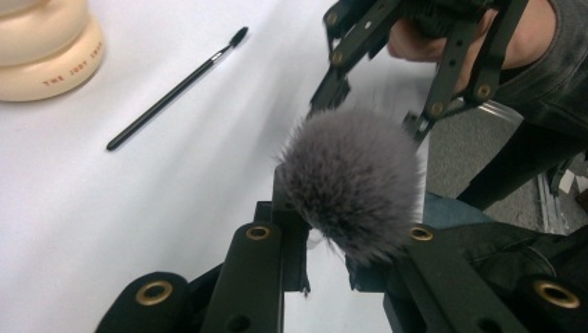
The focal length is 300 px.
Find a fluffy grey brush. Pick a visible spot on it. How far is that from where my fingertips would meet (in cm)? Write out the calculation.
Where the fingertips would meet: at (319, 186), depth ≈ 11.4 cm
Fluffy grey brush: at (348, 174), depth ≈ 7.0 cm
Ahead = object depth - fingertip depth = 7.0 - 11.4 = -4.4 cm
Right of the fingertips ≈ 0.3 cm
Down from the fingertips ≈ -0.6 cm
Straight-line distance = √(ahead² + right² + down²) = √((-4.4)² + 0.3² + (-0.6)²) = 4.5 cm
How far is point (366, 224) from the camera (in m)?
0.069
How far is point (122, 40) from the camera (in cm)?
26.1
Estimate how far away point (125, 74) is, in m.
0.245
